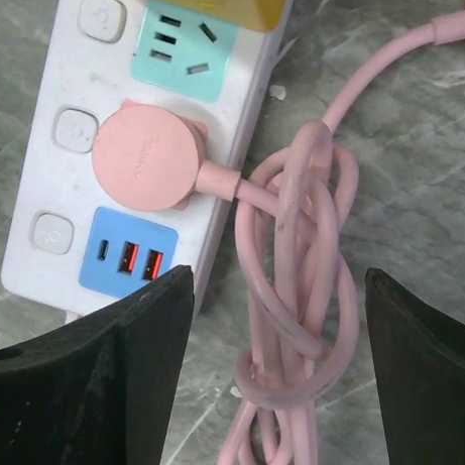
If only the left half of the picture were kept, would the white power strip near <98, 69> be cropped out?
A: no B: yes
A

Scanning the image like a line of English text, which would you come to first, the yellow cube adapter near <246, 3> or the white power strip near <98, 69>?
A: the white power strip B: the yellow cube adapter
A

